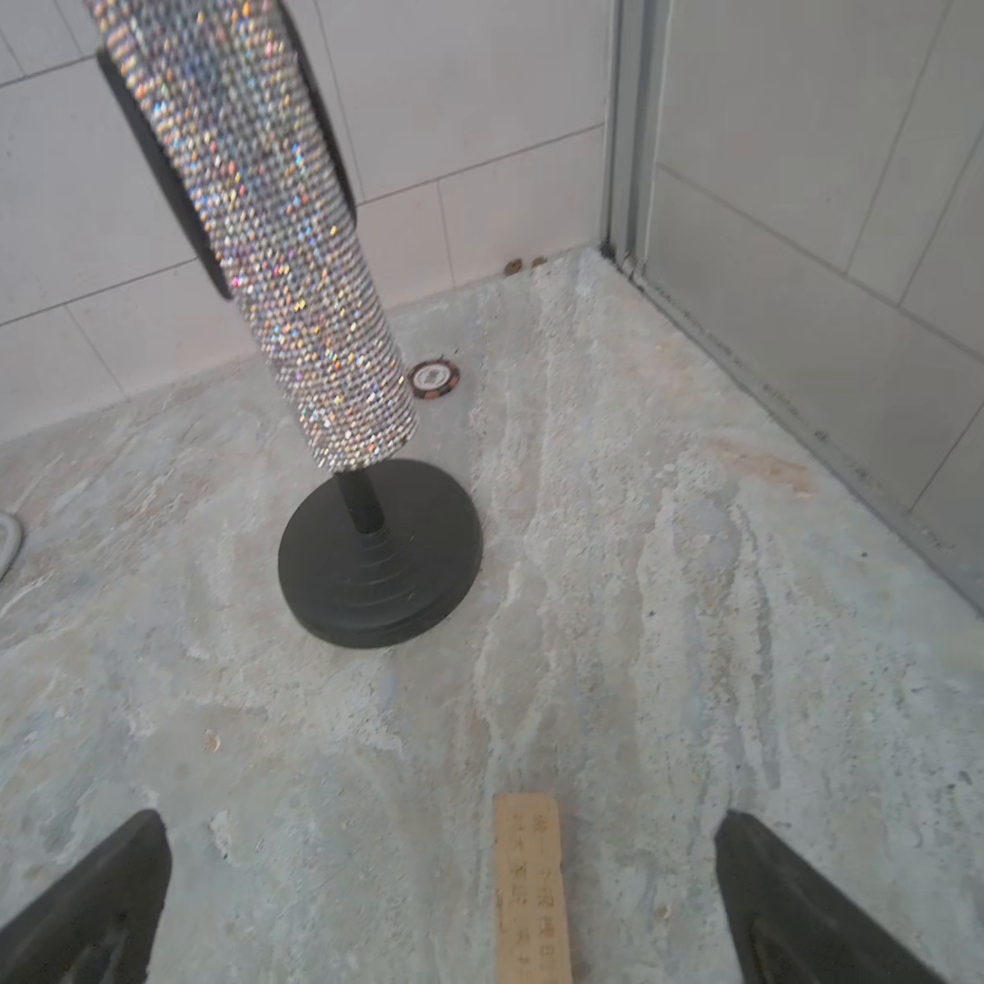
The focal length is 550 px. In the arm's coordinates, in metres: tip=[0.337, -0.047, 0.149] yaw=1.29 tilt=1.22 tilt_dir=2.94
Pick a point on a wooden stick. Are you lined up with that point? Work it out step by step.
Wooden stick: pixel (529, 885)
Going straight down, the gripper lands at: (520, 945)
Gap right in the picture ≈ 0.005 m
Gap up in the picture ≈ 0.016 m
Picture right, in the arm's axes = (cos(yaw), sin(yaw)) = (cos(1.29), sin(1.29)) = (0.277, 0.961)
Picture up, in the arm's axes = (-sin(yaw), cos(yaw)) = (-0.961, 0.277)
Move = gap right × picture right + gap up × picture up = 0.005 × (0.277, 0.961) + 0.016 × (-0.961, 0.277) = (-0.014, 0.009) m
New position = tip + move = (0.337, -0.047) + (-0.014, 0.009) = (0.323, -0.038) m
Length of the move = √((-0.014)² + 0.009²) = 0.017 m
Lined up (within 0.02 m)? 0.017 < 0.02, so yes
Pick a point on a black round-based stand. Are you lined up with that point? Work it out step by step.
Black round-based stand: pixel (381, 553)
Going straight down, the gripper lands at: (520, 945)
Gap right in the picture ≈ -0.057 m
Gap up in the picture ≈ 0.152 m
Picture right, in the arm's axes = (cos(yaw), sin(yaw)) = (cos(1.29), sin(1.29)) = (0.277, 0.961)
Picture up, in the arm's axes = (-sin(yaw), cos(yaw)) = (-0.961, 0.277)
Move = gap right × picture right + gap up × picture up = -0.057 × (0.277, 0.961) + 0.152 × (-0.961, 0.277) = (-0.162, -0.013) m
New position = tip + move = (0.337, -0.047) + (-0.162, -0.013) = (0.175, -0.060) m
Length of the move = √((-0.162)² + (-0.013)²) = 0.163 m
Lined up (within 0.02 m)? 0.163 ≥ 0.02, so no
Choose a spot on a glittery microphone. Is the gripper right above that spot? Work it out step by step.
Glittery microphone: pixel (272, 211)
Going straight down, the gripper lands at: (520, 945)
Gap right in the picture ≈ -0.031 m
Gap up in the picture ≈ 0.111 m
Picture right, in the arm's axes = (cos(yaw), sin(yaw)) = (cos(1.29), sin(1.29)) = (0.277, 0.961)
Picture up, in the arm's axes = (-sin(yaw), cos(yaw)) = (-0.961, 0.277)
Move = gap right × picture right + gap up × picture up = -0.031 × (0.277, 0.961) + 0.111 × (-0.961, 0.277) = (-0.115, 0.001) m
New position = tip + move = (0.337, -0.047) + (-0.115, 0.001) = (0.222, -0.046) m
Length of the move = √((-0.115)² + 0.001²) = 0.115 m
Lined up (within 0.02 m)? 0.115 ≥ 0.02, so no
